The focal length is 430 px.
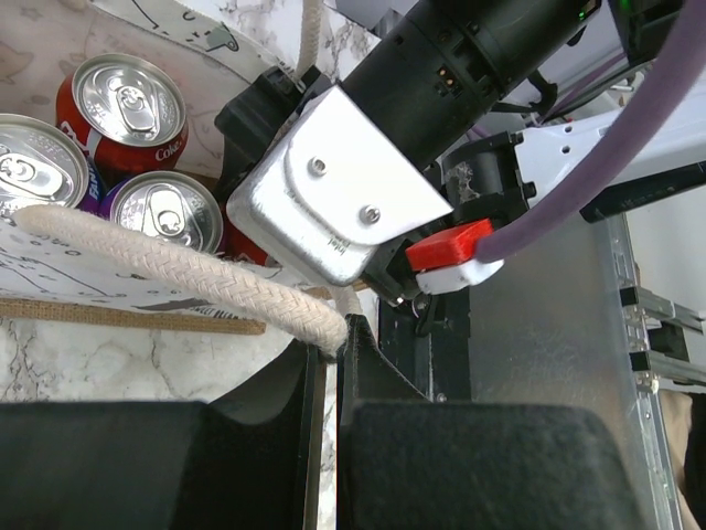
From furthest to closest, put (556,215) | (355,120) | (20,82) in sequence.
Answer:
(20,82) → (355,120) → (556,215)

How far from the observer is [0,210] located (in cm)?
18.1

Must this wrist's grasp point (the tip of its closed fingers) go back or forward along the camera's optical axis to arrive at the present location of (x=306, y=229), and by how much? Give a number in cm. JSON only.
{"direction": "back", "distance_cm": 3.3}

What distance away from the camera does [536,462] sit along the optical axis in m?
0.031

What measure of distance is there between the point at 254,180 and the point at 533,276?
561 mm

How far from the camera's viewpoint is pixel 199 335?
32.7 centimetres

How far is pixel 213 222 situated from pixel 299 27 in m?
0.338

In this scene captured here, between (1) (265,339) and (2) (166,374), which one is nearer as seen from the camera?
(2) (166,374)

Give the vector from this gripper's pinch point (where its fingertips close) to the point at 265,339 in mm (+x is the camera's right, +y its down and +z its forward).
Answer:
(-68, 38, 206)

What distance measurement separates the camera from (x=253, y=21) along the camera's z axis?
0.436 meters

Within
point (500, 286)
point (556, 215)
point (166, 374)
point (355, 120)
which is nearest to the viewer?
point (556, 215)

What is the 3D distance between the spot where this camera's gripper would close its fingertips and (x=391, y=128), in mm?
85

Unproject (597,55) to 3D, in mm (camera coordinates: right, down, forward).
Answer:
(343, -306, 610)

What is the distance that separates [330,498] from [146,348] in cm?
28.1

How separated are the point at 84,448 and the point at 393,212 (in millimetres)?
102

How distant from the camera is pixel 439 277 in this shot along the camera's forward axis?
0.379ft

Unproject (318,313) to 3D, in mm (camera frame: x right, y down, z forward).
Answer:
(-9, 10, 100)

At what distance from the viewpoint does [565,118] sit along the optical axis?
0.696m

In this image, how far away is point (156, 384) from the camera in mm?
301

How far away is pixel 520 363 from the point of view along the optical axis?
21.06 inches

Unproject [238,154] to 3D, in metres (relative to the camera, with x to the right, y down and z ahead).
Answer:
(-0.057, -0.056, 0.207)

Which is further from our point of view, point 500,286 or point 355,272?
point 500,286

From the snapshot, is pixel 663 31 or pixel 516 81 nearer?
pixel 663 31

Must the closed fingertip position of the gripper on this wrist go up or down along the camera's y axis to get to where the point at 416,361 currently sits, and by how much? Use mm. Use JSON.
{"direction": "down", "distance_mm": 74}

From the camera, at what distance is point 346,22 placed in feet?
1.700

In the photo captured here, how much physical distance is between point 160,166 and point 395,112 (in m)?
0.141

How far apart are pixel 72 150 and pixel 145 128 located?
0.037 m
